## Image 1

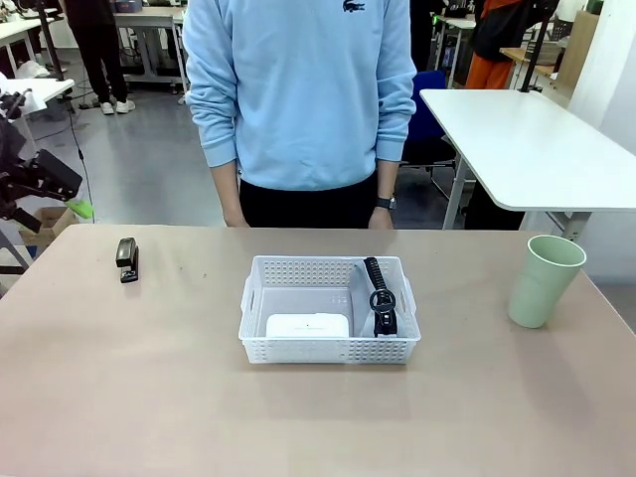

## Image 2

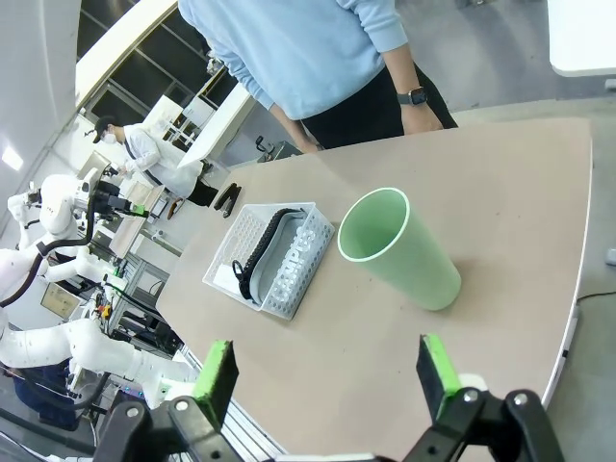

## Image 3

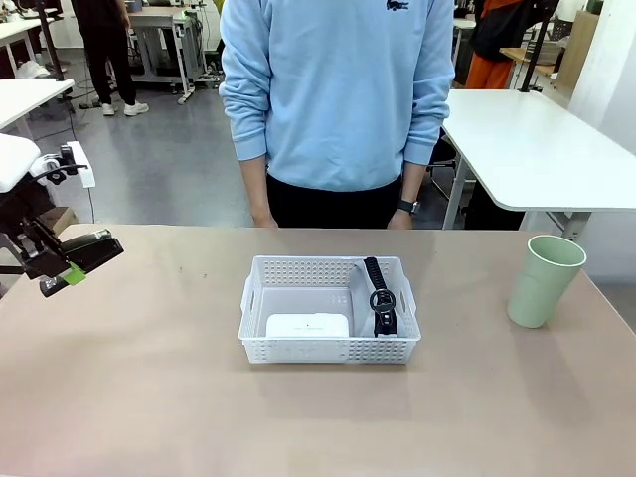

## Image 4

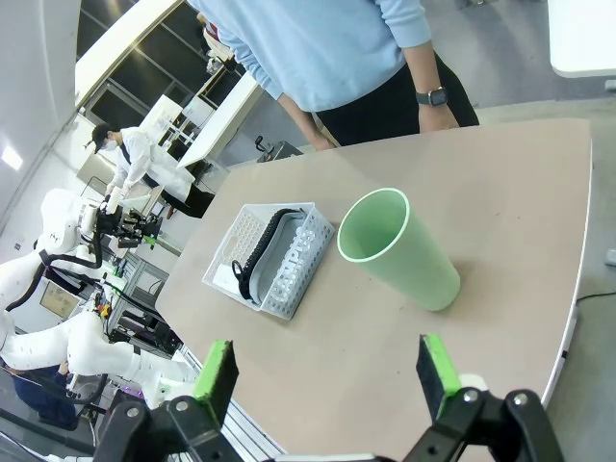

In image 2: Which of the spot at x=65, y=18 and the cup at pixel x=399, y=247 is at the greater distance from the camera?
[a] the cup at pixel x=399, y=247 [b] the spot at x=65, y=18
b
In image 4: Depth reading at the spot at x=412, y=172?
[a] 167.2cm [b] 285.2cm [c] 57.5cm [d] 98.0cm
c
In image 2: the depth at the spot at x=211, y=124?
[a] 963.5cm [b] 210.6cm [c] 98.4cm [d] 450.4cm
b
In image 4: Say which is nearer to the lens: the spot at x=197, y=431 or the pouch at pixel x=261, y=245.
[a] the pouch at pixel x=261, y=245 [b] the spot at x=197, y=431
b
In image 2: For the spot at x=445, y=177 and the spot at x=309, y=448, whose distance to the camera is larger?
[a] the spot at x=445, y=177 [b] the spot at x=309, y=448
a
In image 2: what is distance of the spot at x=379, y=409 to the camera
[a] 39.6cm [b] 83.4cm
a
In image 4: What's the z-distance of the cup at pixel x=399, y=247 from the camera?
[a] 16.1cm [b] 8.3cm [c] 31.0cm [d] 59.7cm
c
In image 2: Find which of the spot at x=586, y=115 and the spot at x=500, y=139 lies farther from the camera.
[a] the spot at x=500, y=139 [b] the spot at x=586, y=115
b
